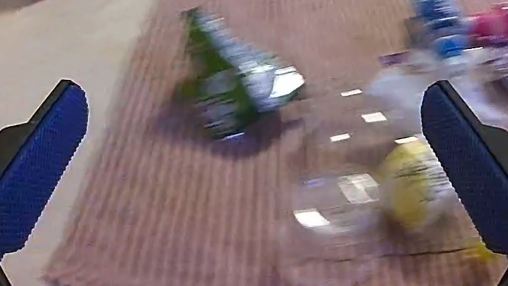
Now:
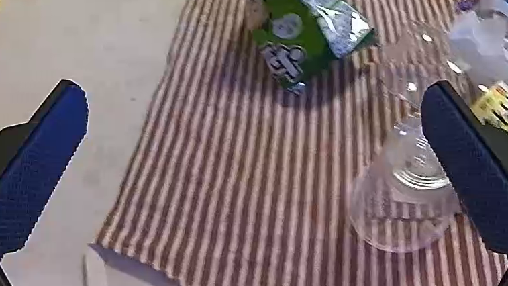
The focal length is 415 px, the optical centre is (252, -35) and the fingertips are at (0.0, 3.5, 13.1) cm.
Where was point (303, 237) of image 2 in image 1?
[234, 274]
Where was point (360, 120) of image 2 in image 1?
[288, 169]
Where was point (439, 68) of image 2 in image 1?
[365, 120]
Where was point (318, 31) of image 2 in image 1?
[245, 88]
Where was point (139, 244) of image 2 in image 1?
[86, 278]
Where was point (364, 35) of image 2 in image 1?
[292, 90]
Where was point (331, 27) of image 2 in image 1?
[261, 83]
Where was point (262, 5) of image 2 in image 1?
[196, 62]
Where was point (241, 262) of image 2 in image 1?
out of view
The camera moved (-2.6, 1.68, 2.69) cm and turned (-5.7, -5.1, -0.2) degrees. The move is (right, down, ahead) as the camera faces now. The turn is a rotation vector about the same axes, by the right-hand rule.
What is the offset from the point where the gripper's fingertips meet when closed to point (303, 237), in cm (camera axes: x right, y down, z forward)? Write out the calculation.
Match in image 1: (234, 274)
Lens distortion: too large to triangulate
Estimated depth ≈ 23.3 cm
Right of the camera ≈ 3.4 cm
Down from the camera ≈ 18.2 cm
Offset = (right, down, depth) - fingertips = (3.4, 18.2, 23.3) - (0.0, 3.5, 13.1) = (3.4, 14.7, 10.2) cm
Between the fingers? no
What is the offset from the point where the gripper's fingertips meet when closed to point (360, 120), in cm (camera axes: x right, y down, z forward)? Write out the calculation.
Match in image 1: (288, 169)
Lens distortion: too large to triangulate
Estimated depth ≈ 30.8 cm
Right of the camera ≈ 8.7 cm
Down from the camera ≈ 12.4 cm
Offset = (right, down, depth) - fingertips = (8.7, 12.4, 30.8) - (0.0, 3.5, 13.1) = (8.7, 8.9, 17.7) cm
Between the fingers? no
